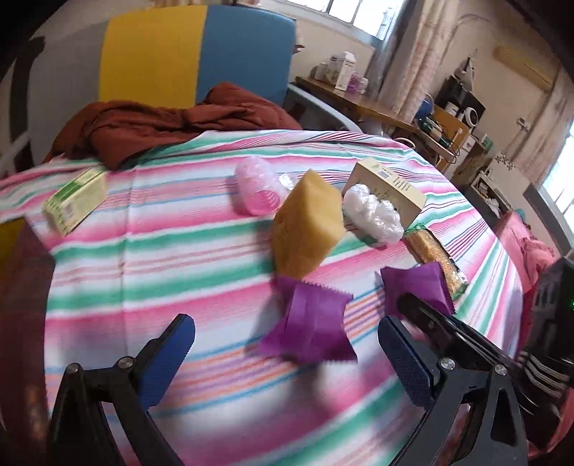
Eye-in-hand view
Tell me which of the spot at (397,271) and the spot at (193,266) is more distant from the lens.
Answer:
spot at (397,271)
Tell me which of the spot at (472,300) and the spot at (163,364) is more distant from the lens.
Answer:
spot at (472,300)
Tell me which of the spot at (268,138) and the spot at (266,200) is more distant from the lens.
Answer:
spot at (268,138)
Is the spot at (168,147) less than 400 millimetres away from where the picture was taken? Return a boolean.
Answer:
True
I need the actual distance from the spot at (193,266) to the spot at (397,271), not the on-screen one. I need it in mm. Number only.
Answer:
171
